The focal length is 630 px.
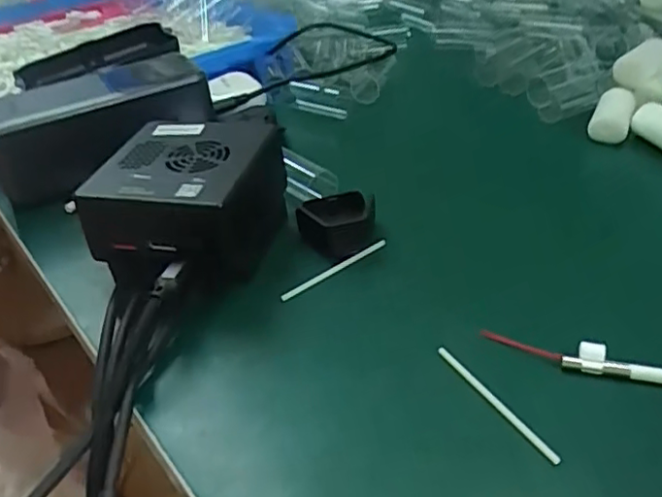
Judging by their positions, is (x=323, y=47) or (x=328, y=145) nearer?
(x=328, y=145)

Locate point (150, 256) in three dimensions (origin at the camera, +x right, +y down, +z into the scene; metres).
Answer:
(-0.080, 0.004, 0.279)

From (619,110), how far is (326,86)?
0.185 m

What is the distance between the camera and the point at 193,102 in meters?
0.408

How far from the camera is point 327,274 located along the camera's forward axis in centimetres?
28.8

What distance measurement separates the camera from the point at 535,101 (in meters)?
0.407

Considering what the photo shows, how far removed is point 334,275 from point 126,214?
3.78 inches

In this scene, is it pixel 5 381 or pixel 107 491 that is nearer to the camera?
pixel 107 491

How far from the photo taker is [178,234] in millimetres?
270

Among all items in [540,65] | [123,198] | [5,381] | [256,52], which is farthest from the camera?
[5,381]

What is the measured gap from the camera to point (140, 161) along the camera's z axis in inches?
11.53

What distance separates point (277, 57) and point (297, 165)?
0.202 meters

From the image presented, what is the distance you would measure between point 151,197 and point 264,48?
0.264m

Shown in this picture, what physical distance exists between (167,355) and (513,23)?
1.342ft

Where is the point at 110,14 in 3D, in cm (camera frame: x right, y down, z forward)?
(-21.5, -22.8, 61.0)

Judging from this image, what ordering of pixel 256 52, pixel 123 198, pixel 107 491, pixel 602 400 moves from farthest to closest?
1. pixel 256 52
2. pixel 123 198
3. pixel 602 400
4. pixel 107 491

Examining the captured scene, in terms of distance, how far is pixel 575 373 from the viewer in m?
0.232

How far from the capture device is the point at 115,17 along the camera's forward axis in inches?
23.83

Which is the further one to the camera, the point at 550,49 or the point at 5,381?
the point at 5,381

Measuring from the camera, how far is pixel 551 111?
400 millimetres

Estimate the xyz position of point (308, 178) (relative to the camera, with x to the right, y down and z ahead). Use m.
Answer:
(-0.012, -0.037, 0.333)

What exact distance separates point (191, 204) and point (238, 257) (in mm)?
36

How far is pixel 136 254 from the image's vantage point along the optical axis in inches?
10.97
